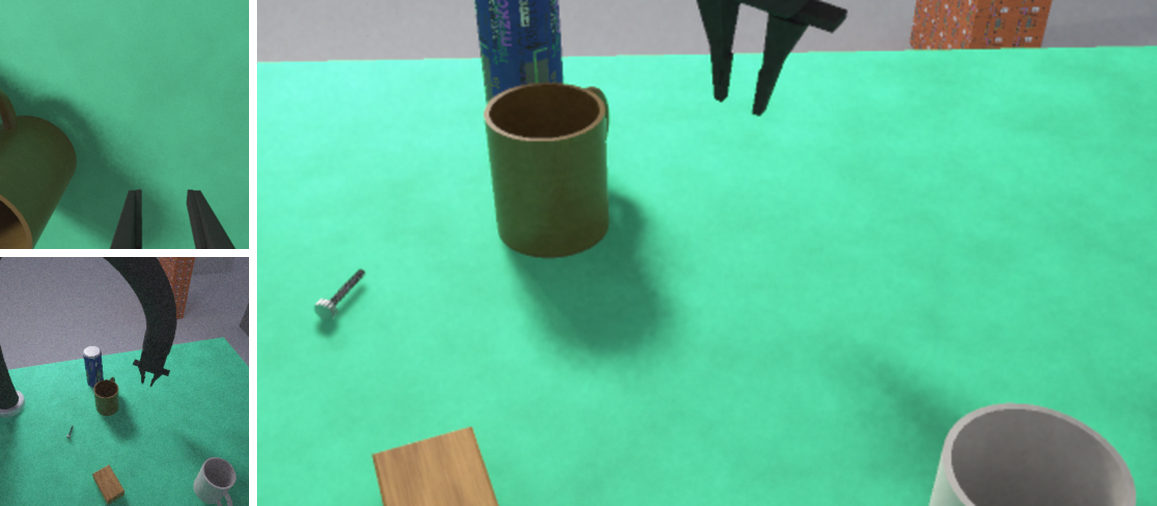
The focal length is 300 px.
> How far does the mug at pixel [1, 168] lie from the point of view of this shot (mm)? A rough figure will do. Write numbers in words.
One hundred sixty-five millimetres
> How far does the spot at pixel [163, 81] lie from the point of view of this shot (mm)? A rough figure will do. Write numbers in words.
One hundred ninety-seven millimetres
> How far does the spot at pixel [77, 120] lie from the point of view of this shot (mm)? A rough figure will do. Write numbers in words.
Two hundred nineteen millimetres
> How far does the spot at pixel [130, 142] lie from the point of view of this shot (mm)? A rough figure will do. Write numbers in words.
Two hundred twenty millimetres
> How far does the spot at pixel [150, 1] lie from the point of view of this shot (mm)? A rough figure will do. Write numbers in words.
One hundred seventy-eight millimetres
